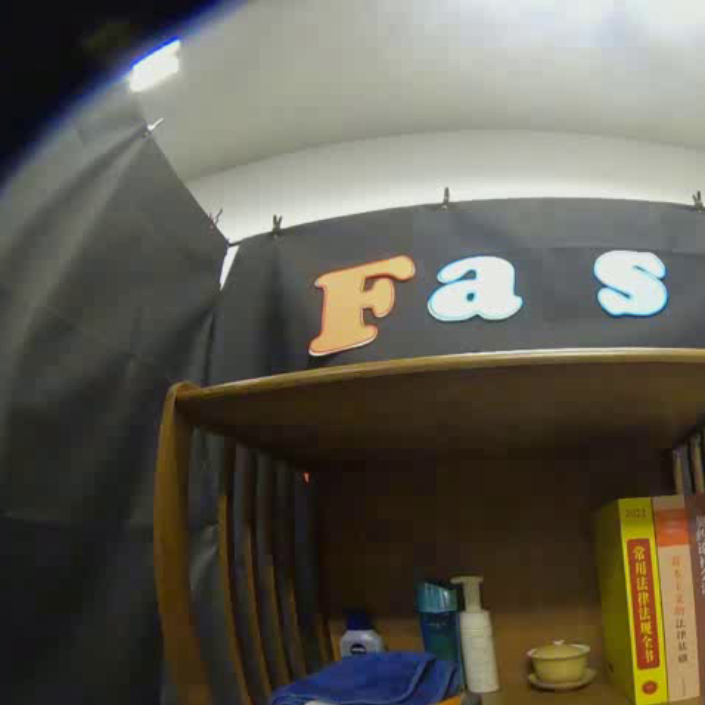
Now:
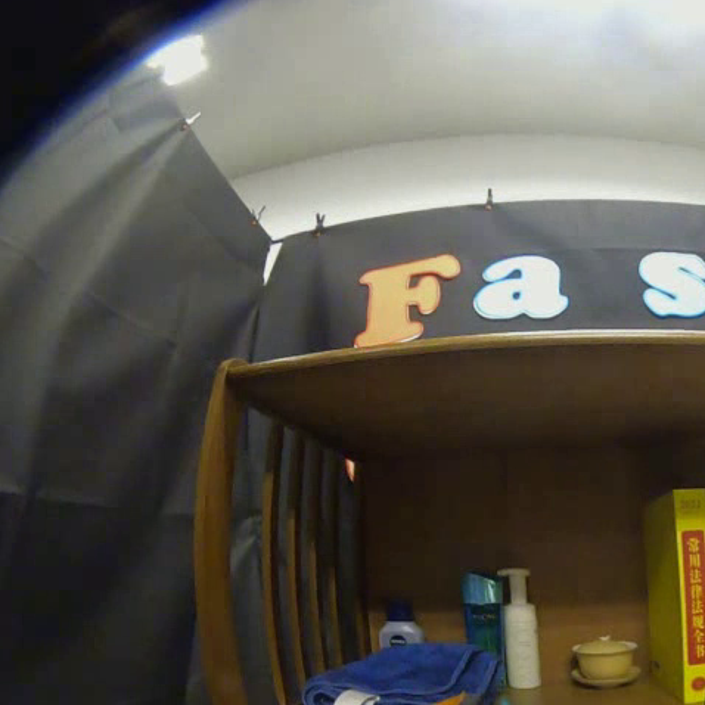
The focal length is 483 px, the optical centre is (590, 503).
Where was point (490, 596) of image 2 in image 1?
[444, 604]
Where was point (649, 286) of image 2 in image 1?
[604, 286]
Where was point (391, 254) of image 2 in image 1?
[346, 256]
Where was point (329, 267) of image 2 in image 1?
[285, 270]
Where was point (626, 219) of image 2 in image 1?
[583, 216]
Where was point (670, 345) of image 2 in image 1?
[612, 363]
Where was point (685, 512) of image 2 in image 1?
[630, 521]
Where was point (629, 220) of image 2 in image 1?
[586, 218]
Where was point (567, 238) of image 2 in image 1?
[522, 237]
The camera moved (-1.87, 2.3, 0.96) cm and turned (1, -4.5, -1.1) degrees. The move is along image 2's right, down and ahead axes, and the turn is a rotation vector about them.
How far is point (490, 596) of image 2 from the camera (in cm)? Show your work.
Match in image 1: (444, 604)
Lens distortion: too large to triangulate
Depth by eye ≈ 60.7 cm
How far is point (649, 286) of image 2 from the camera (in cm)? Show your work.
Match in image 1: (604, 286)
Lens distortion: too large to triangulate
Depth by eye ≈ 122.3 cm
